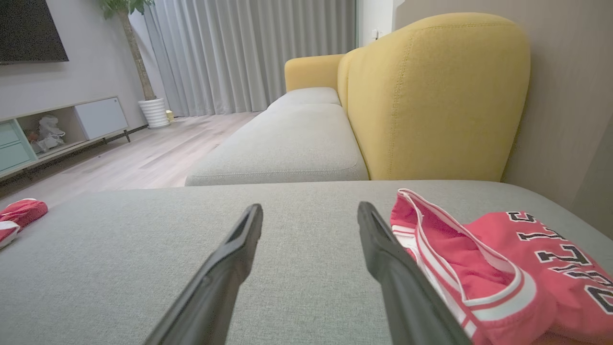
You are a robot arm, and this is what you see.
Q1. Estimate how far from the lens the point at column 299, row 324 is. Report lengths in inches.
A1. About 8.8 inches.

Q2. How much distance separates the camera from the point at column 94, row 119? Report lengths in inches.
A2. Roughly 86.3 inches from the viewpoint.

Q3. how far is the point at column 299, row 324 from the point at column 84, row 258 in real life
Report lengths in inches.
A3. The distance is about 13.0 inches.

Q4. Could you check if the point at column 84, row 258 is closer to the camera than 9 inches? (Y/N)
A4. N.

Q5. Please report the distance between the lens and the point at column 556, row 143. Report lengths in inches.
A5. It's 17.6 inches away.

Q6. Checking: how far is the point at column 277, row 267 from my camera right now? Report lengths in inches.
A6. It's 11.1 inches away.

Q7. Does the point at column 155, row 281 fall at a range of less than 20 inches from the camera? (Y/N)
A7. Y.

